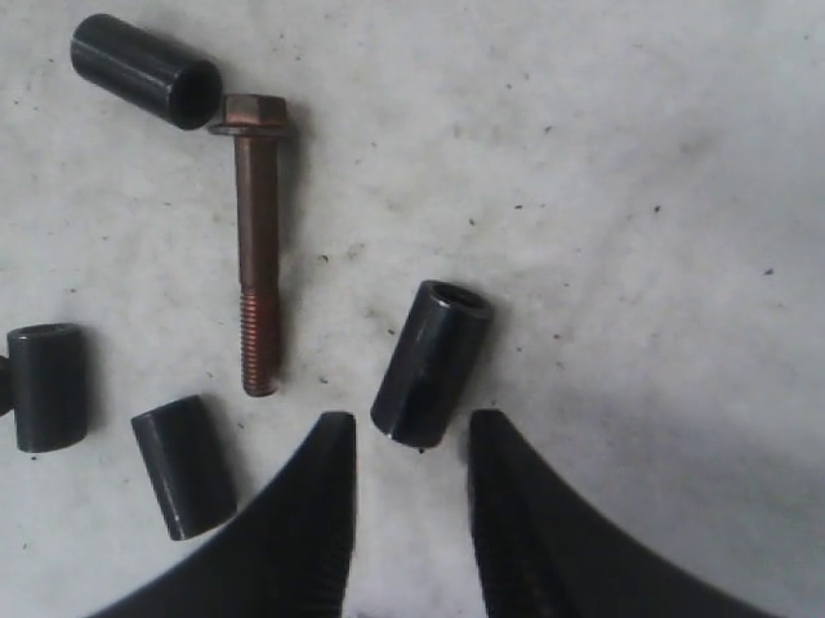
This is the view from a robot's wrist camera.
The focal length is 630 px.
How wide is the black sleeve at (x=432, y=365), so I know how far to open the claw?
roughly 1.7 cm
Compute the real length of the black sleeve at (x=432, y=365).
roughly 3.7 cm
Q: distance between the black sleeve at (x=432, y=365) and the loose bolt at (x=258, y=245)?
roughly 5.1 cm
